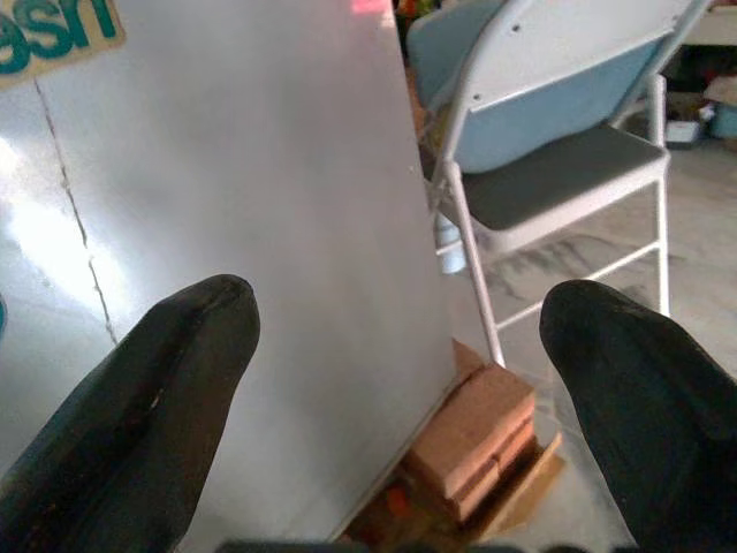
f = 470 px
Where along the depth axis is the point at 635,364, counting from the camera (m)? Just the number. 0.07
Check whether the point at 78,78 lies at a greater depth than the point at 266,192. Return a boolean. False
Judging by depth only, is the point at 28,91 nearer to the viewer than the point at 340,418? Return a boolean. True
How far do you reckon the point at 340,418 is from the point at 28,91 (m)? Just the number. 0.41
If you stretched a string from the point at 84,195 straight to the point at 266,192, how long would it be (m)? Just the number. 0.13
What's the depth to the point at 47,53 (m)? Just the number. 0.24
